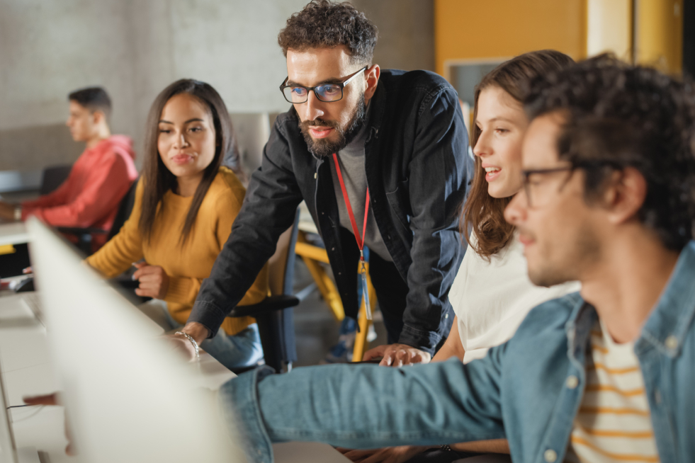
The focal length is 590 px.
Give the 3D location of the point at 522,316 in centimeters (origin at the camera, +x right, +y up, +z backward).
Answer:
(32, -16, -109)

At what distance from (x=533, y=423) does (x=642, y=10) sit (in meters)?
4.75

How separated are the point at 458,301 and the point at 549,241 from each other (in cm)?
60

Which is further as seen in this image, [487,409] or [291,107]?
[291,107]

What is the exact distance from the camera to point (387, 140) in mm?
1570

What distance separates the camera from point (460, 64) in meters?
5.68

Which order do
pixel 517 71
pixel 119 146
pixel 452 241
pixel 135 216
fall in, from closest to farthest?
pixel 517 71, pixel 452 241, pixel 135 216, pixel 119 146

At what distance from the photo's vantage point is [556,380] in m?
0.73

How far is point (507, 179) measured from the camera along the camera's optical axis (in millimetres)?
1151

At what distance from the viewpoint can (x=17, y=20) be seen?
4.68 metres

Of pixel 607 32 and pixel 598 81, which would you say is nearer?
pixel 598 81

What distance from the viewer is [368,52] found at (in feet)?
4.87

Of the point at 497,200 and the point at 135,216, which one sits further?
the point at 135,216

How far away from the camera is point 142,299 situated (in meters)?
2.01

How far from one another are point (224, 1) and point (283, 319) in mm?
4098

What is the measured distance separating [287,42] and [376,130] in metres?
0.32

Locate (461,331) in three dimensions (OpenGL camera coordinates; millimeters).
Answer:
(242, -213, -1241)

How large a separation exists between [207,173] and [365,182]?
0.57 meters

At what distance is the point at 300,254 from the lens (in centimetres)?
329

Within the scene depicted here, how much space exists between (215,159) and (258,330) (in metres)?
0.58

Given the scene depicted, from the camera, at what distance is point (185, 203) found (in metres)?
1.91

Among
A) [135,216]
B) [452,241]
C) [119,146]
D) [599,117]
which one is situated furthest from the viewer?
[119,146]

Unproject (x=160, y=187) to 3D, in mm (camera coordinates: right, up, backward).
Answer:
(-619, 144, -1938)
